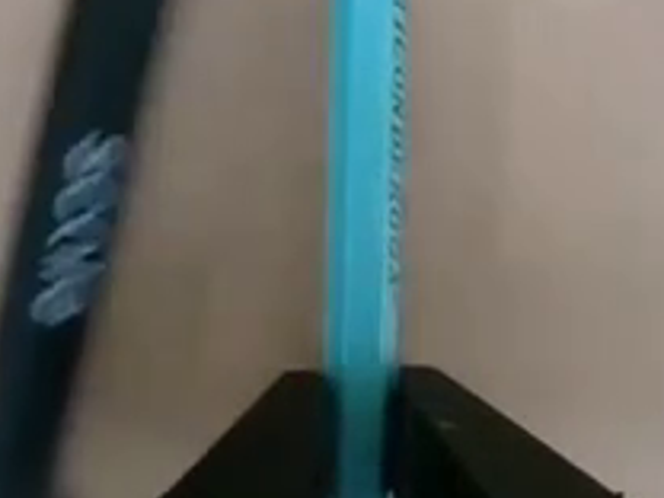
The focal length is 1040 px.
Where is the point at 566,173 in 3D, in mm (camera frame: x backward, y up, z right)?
(-113, 8, 25)

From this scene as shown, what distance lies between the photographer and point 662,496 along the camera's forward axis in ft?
0.389

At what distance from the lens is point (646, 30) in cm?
11.2

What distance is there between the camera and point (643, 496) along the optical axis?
11.8cm

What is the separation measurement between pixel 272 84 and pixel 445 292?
2.9 centimetres

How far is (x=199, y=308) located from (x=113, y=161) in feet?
0.064

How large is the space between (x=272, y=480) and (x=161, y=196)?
0.138 feet

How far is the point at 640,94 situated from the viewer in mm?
113

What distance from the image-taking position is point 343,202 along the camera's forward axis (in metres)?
0.104

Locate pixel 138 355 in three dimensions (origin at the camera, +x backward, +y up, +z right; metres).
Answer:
(-0.112, -0.012, -0.021)

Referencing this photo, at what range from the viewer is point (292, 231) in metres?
0.111

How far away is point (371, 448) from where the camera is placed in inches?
3.29

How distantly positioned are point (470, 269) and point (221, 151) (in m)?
0.030

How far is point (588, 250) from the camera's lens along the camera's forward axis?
11.5 centimetres

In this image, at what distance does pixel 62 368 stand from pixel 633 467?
0.064m

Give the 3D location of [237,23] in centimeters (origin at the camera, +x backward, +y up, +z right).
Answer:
(-10.9, 2.4, -1.0)

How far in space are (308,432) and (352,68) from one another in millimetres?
37

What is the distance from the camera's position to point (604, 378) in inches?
4.58
